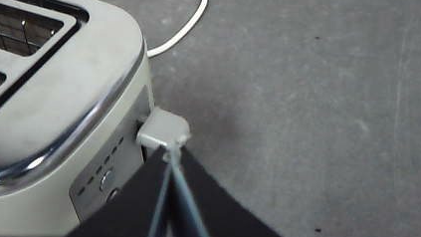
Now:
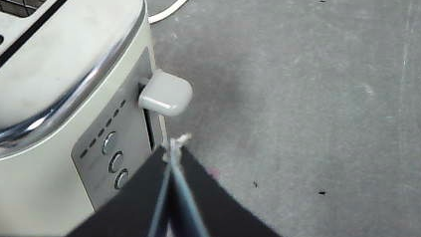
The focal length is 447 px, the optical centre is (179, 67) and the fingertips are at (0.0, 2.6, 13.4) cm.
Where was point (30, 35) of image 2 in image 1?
[32, 74]
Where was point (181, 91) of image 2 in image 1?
[178, 127]
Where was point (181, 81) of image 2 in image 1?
[178, 118]
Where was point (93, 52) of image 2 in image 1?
[93, 91]
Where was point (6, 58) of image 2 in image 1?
[8, 96]
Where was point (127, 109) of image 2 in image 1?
[126, 146]
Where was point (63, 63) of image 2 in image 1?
[63, 102]
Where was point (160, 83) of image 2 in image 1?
[158, 120]
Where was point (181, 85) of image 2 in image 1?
[178, 122]
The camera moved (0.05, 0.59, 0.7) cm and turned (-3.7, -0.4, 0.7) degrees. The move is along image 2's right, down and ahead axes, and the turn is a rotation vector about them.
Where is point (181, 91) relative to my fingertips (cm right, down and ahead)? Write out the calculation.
Same point in image 1: (178, 127)
Lens distortion: small
With the camera's turn undone = (178, 127) rotated by (3.7, 0.4, -0.7) degrees = (182, 98)
Disparity in y = 98 - 91 = 7 px, too small to triangulate
Estimated depth ≈ 28.1 cm
Right of the camera = (x - centre x) × depth / focal length = (181 - 179) × 28.1 / 447 = 0.1 cm
Down from the camera = (y - centre y) × depth / focal length = (91 - 67) × 28.1 / 447 = 1.5 cm
From the fingertips = (right, down, depth) - fingertips = (0.1, 1.5, 28.1) - (0.0, 2.6, 13.4) = (0.1, -1.1, 14.7) cm
Would the fingertips close on that exact spot? no
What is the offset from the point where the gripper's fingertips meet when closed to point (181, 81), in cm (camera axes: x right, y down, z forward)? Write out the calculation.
Same point in image 1: (178, 118)
Lens distortion: small
With the camera's turn undone = (178, 118) rotated by (3.7, 0.4, -0.7) degrees = (182, 89)
Disparity in y = 89 - 81 = 8 px, too small to triangulate
Estimated depth ≈ 28.5 cm
Right of the camera = (x - centre x) × depth / focal length = (181 - 179) × 28.5 / 447 = 0.1 cm
Down from the camera = (y - centre y) × depth / focal length = (81 - 67) × 28.5 / 447 = 0.9 cm
From the fingertips = (right, down, depth) - fingertips = (0.1, 0.9, 28.5) - (0.0, 2.6, 13.4) = (0.1, -1.7, 15.1) cm
Would the fingertips close on that exact spot? no
